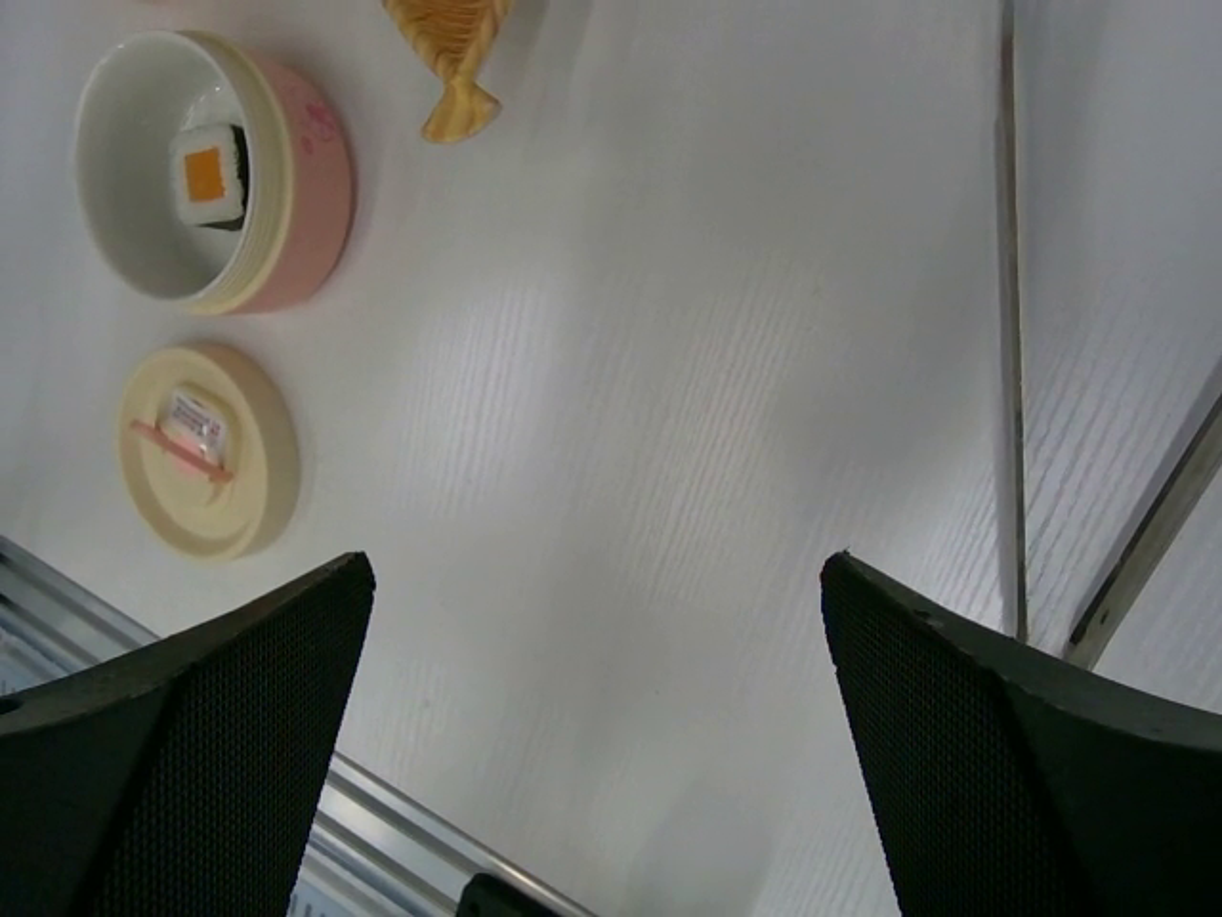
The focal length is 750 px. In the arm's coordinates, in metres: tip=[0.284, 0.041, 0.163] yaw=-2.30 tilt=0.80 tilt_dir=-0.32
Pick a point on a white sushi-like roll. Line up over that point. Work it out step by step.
White sushi-like roll: pixel (210, 167)
Going straight down, the gripper lands at: (748, 463)
Error right in the picture ≈ -0.231 m
Error up in the picture ≈ 0.120 m
Picture right, in the arm's axes = (cos(yaw), sin(yaw)) = (cos(-2.30), sin(-2.30)) = (-0.666, -0.746)
Picture up, in the arm's axes = (-sin(yaw), cos(yaw)) = (0.746, -0.666)
Move = error right · picture right + error up · picture up = -0.231 · (-0.666, -0.746) + 0.120 · (0.746, -0.666) = (0.243, 0.092) m
Target = tip + move = (0.284, 0.041) + (0.243, 0.092) = (0.527, 0.133) m
Length of the move = √(0.243² + 0.092²) = 0.260 m
Lined up before the move (within 0.02 m)? 0.260 ≥ 0.02, so no
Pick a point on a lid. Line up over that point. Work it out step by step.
Lid: pixel (210, 467)
Going straight down, the gripper lands at: (748, 463)
Error right in the picture ≈ -0.269 m
Error up in the picture ≈ -0.017 m
Picture right, in the arm's axes = (cos(yaw), sin(yaw)) = (cos(-2.30), sin(-2.30)) = (-0.666, -0.746)
Picture up, in the arm's axes = (-sin(yaw), cos(yaw)) = (0.746, -0.666)
Move = error right · picture right + error up · picture up = -0.269 · (-0.666, -0.746) + (-0.017) · (0.746, -0.666) = (0.166, 0.212) m
Target = tip + move = (0.284, 0.041) + (0.166, 0.212) = (0.450, 0.253) m
Length of the move = √(0.166² + 0.212²) = 0.269 m
Lined up before the move (within 0.02 m)? 0.269 ≥ 0.02, so no
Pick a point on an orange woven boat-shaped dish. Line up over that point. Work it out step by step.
Orange woven boat-shaped dish: pixel (451, 33)
Going straight down, the gripper lands at: (748, 463)
Error right in the picture ≈ -0.103 m
Error up in the picture ≈ 0.155 m
Picture right, in the arm's axes = (cos(yaw), sin(yaw)) = (cos(-2.30), sin(-2.30)) = (-0.666, -0.746)
Picture up, in the arm's axes = (-sin(yaw), cos(yaw)) = (0.746, -0.666)
Move = error right · picture right + error up · picture up = -0.103 · (-0.666, -0.746) + 0.155 · (0.746, -0.666) = (0.184, -0.026) m
Target = tip + move = (0.284, 0.041) + (0.184, -0.026) = (0.468, 0.015) m
Length of the move = √(0.184² + (-0.026)²) = 0.186 m
Lined up before the move (within 0.02 m)? 0.186 ≥ 0.02, so no
